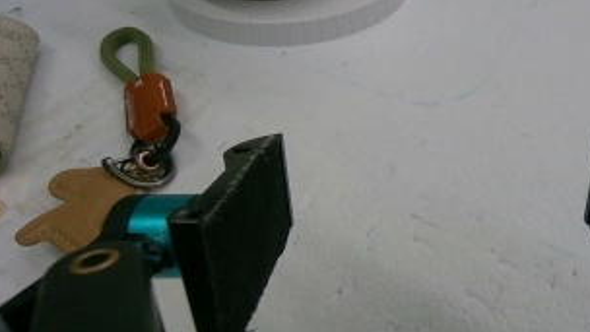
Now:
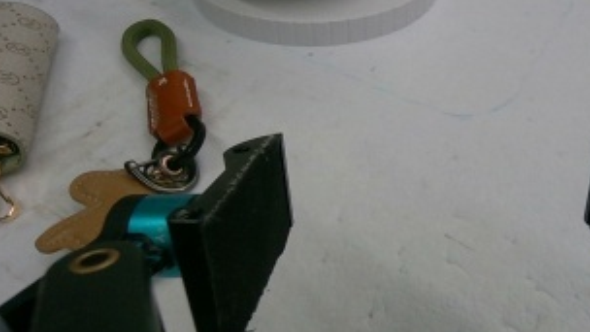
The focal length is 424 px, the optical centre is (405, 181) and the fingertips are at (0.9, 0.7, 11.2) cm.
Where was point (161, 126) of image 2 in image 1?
[138, 126]
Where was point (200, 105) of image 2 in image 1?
[176, 104]
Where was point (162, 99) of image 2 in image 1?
[138, 101]
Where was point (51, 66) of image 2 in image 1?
[31, 75]
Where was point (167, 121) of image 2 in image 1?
[144, 120]
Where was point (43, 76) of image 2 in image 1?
[24, 84]
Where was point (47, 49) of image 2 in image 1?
[27, 58]
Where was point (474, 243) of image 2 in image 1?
[439, 221]
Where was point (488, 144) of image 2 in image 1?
[454, 129]
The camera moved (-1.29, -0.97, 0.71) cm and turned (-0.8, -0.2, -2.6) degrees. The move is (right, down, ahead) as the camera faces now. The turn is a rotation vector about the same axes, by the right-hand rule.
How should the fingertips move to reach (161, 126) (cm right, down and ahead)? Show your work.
Same point in image 1: (138, 126)
Lens distortion: small
With the camera's turn undone = (138, 126) rotated by (0.8, 0.2, 2.6) degrees = (142, 108)
Parallax in x = 142 - 161 = -19 px
Pixels from centre = 142 - 405 = -263 px
Depth = (focal length * move right - pixels from centre * move ahead) / parallax = (424 * (-1.29) - (-263) * 0.71) / (-19) = (-546.96 - (-186.73)) / (-19) = -360.23 / (-19) = 19.0 cm
Right of the camera = (x - centre x) * depth / focal length = (161 - 405) * 19.0 / 424 = -10.9 cm
Down from the camera = (y - centre y) * depth / focal length = (126 - 181) * 19.0 / 424 = -2.5 cm
From the fingertips = (right, down, depth) - fingertips = (-10.9, -2.5, 19.0) - (0.9, 0.7, 11.2) = (-11.8, -3.2, 7.8) cm
Between the fingers? no
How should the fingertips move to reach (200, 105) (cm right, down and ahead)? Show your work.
Same point in image 1: (176, 104)
Lens distortion: small
With the camera's turn undone = (176, 104) rotated by (0.8, 0.2, 2.6) degrees = (181, 88)
Parallax in x = 181 - 200 = -19 px
Pixels from centre = 181 - 405 = -224 px
Depth = (focal length * move right - pixels from centre * move ahead) / parallax = (424 * (-1.29) - (-224) * 0.71) / (-19) = (-546.96 - (-159.04)) / (-19) = -387.92 / (-19) = 20.4 cm
Right of the camera = (x - centre x) * depth / focal length = (200 - 405) * 20.4 / 424 = -9.9 cm
Down from the camera = (y - centre y) * depth / focal length = (105 - 181) * 20.4 / 424 = -3.7 cm
From the fingertips = (right, down, depth) - fingertips = (-9.9, -3.7, 20.4) - (0.9, 0.7, 11.2) = (-10.8, -4.4, 9.2) cm
Between the fingers? no
